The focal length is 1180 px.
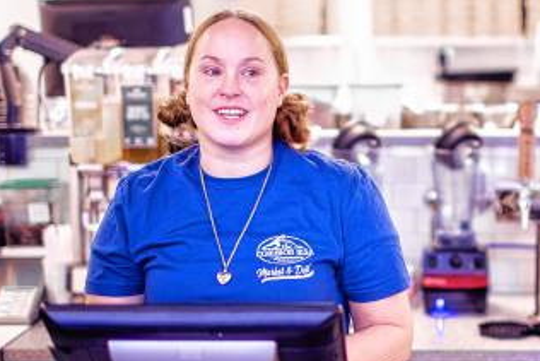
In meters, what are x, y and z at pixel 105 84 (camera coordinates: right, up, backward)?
(-0.54, 0.31, -3.98)

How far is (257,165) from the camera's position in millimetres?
2314

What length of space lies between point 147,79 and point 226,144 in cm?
175

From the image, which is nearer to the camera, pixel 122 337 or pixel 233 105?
pixel 122 337

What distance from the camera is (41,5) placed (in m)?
6.59

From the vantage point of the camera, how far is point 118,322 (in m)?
1.58

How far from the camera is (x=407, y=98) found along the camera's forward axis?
17.7 ft

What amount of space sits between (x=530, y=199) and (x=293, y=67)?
3464 mm

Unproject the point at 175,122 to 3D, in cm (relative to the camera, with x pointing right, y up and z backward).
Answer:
(-21, 13, -274)

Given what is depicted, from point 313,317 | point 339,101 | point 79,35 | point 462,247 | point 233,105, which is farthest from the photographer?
point 79,35

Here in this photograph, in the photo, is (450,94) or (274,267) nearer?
(274,267)

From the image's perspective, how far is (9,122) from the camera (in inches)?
170

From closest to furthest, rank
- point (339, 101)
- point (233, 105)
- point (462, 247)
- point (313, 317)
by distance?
point (313, 317), point (233, 105), point (462, 247), point (339, 101)

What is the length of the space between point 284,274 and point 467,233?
2.03 meters

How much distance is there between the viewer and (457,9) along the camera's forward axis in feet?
22.2

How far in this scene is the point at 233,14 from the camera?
7.68 feet

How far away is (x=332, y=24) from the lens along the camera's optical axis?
729 cm

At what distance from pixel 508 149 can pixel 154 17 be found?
2.54 metres

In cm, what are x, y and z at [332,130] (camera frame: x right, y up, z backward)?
(24, 19, -445)

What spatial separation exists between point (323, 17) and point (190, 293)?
16.2 ft

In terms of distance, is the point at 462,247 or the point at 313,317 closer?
the point at 313,317

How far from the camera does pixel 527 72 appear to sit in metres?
7.20

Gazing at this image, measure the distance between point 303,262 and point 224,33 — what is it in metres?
0.46
